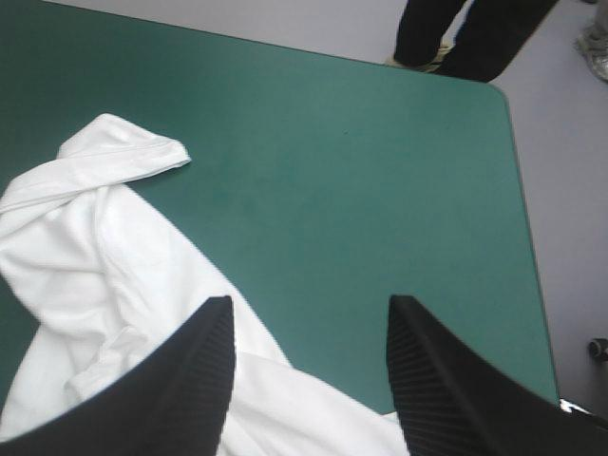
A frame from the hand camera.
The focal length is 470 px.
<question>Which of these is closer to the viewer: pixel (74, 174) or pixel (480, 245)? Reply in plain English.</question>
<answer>In the depth comparison of pixel (74, 174) and pixel (480, 245), the closer one is pixel (74, 174).</answer>
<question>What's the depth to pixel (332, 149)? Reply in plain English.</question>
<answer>The range from the camera to pixel (332, 149) is 590 millimeters.</answer>
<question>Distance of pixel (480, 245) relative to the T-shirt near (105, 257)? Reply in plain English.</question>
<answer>The segment joining the T-shirt near (105, 257) and pixel (480, 245) has a length of 406 millimeters.</answer>
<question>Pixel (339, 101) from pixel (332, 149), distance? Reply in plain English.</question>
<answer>A string stretched from pixel (339, 101) to pixel (332, 149) would measure 86 millimeters.</answer>
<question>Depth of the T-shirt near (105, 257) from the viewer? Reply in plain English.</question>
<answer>Looking through the camera, the T-shirt near (105, 257) is about 472 millimeters away.</answer>
